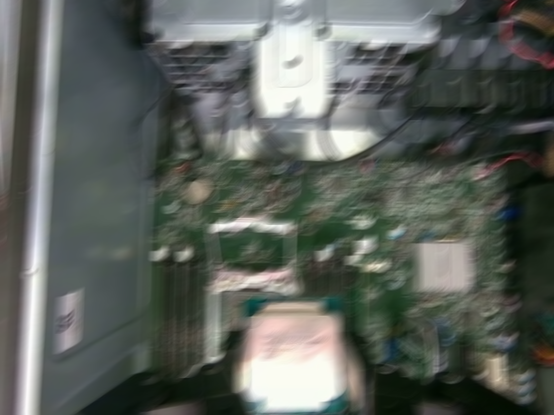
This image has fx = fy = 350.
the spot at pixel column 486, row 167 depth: 29.6 cm
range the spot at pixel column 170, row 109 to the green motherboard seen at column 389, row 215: 22.0 cm
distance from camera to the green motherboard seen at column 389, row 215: 29.6 cm
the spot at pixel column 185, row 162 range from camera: 28.3 cm
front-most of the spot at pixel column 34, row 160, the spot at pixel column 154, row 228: the spot at pixel column 34, row 160
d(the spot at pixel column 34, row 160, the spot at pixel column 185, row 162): 13.7 cm
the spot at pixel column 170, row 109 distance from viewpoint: 31.7 cm
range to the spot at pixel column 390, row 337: 28.6 cm
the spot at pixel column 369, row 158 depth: 30.9 cm
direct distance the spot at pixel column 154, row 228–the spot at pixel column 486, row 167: 29.4 cm
